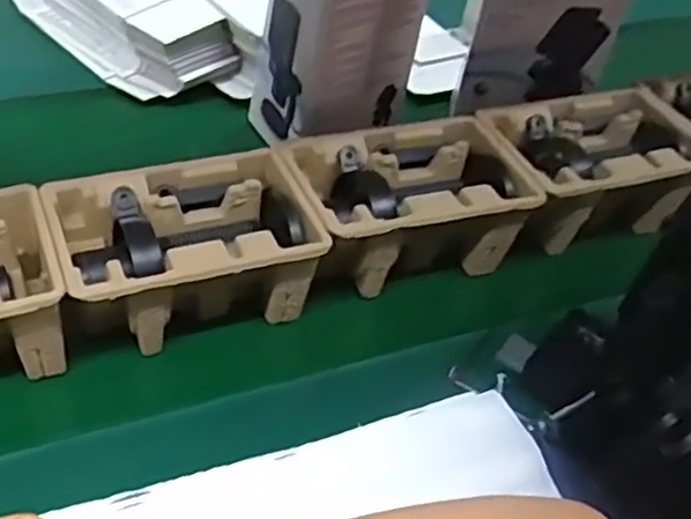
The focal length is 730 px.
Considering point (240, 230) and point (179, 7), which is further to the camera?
point (179, 7)

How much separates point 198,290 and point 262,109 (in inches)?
12.01

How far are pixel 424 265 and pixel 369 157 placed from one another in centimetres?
12.6

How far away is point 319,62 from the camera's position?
0.761 m

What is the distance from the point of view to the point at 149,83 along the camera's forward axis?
0.928 meters

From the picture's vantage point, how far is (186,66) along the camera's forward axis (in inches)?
36.45

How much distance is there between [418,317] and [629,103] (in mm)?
364

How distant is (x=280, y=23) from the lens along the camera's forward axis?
0.806 metres

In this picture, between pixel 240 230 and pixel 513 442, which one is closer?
pixel 513 442

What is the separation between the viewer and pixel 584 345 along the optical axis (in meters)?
0.715

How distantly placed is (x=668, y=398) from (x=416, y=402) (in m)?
0.225

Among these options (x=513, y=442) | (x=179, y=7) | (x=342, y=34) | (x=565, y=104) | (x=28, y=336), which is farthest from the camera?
(x=179, y=7)

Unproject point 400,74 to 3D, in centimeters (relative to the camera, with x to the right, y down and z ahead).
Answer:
(6.0, -20.9, 86.4)

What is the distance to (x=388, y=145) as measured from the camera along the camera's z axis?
760 millimetres

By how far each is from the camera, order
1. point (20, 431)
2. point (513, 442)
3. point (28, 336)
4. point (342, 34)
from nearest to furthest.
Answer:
point (513, 442)
point (28, 336)
point (20, 431)
point (342, 34)

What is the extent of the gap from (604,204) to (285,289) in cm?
38.0

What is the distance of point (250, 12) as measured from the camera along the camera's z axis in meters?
0.933

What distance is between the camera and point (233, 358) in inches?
27.81

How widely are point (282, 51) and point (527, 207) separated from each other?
32.0 centimetres

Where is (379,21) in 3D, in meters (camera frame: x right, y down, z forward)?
(0.032, -0.242, 0.778)

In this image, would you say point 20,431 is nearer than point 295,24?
Yes

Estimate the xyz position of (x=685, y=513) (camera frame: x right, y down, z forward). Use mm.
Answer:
(267, 202, 607)

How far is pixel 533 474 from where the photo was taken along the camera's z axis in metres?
0.499
